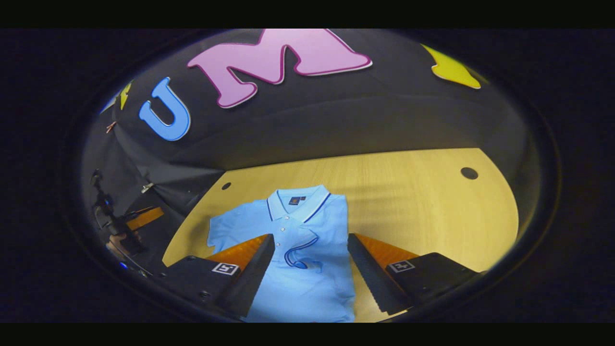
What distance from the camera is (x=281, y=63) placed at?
235 millimetres

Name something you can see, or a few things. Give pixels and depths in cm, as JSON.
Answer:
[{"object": "yellow wooden counter", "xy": [408, 201], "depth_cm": 28.6}]

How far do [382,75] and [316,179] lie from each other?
0.37 meters

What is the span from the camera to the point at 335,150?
1.591 ft

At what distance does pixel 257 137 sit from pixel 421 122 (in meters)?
0.50

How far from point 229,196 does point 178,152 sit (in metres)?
0.36

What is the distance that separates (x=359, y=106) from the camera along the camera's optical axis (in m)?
0.32

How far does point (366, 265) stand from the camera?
89 mm

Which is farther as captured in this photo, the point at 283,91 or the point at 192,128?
the point at 192,128

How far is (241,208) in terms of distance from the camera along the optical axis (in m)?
0.46

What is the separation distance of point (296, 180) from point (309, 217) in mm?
175

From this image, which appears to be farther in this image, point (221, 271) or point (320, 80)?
point (320, 80)

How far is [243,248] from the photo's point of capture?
106 mm

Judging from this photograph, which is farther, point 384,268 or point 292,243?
point 292,243

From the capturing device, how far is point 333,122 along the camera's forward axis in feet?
1.25

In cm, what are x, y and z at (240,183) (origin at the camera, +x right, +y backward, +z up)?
(-28.2, -59.6, -3.3)

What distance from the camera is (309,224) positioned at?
329 mm

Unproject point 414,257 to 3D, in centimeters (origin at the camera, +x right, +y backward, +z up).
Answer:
(7.2, -7.1, -6.2)
